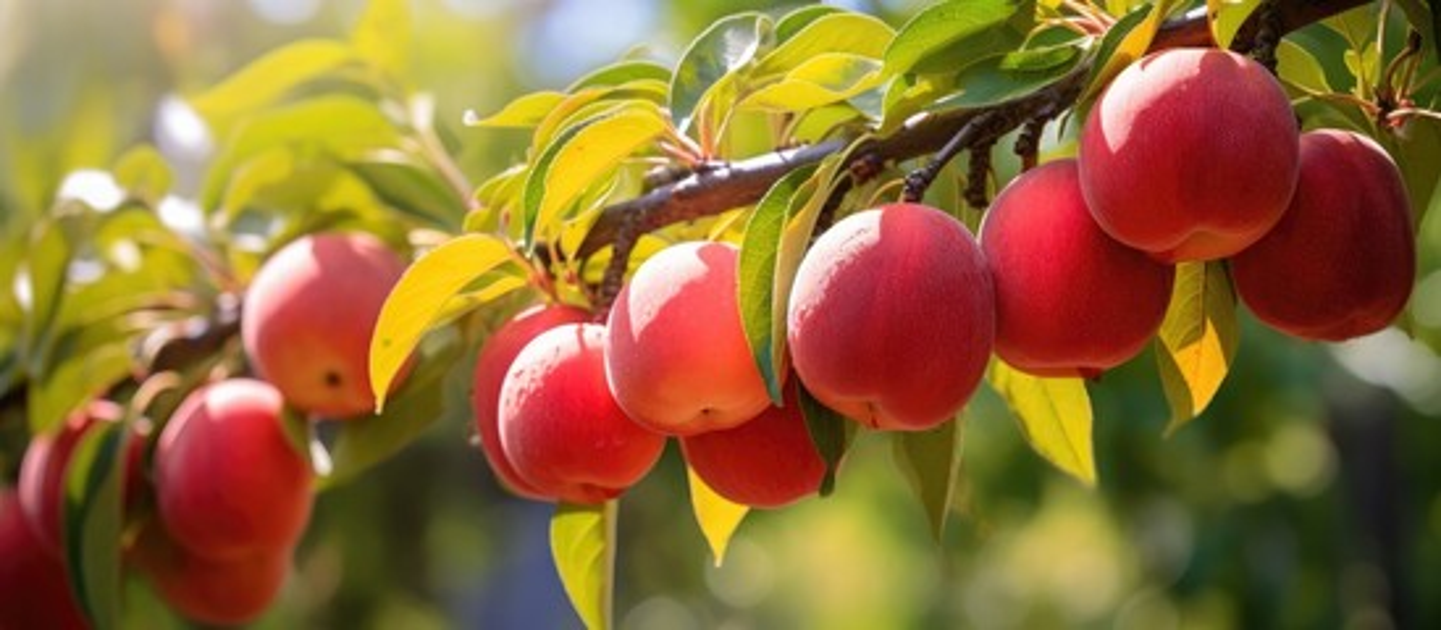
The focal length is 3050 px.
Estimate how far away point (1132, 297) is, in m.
0.874
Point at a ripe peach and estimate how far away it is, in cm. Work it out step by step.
Pixel: (893, 316)
Endpoints: (880, 426), (906, 206)
Span in pixels = sqrt((906 - 880)^2 + (426 - 206)^2) = 222 px
Real span ≈ 6.3 cm
Distance from the camera = focal length * real span / span in pixels = 3050 * 6.3 / 222 = 86.6 cm
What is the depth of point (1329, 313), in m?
0.871
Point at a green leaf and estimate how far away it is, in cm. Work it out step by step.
Pixel: (765, 274)
Endpoints: (772, 400), (786, 174)
Span in pixels = sqrt((786 - 772)^2 + (400 - 174)^2) = 226 px
Real span ≈ 6.6 cm
Distance from the camera = focal length * real span / span in pixels = 3050 * 6.6 / 226 = 89.1 cm
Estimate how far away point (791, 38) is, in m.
0.979
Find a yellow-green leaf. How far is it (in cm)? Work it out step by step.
Pixel: (426, 300)
Endpoints: (371, 384), (481, 234)
Span in pixels = sqrt((481 - 371)^2 + (384 - 234)^2) = 186 px
Real span ≈ 6.0 cm
Distance from the camera = focal length * real span / span in pixels = 3050 * 6.0 / 186 = 98.4 cm
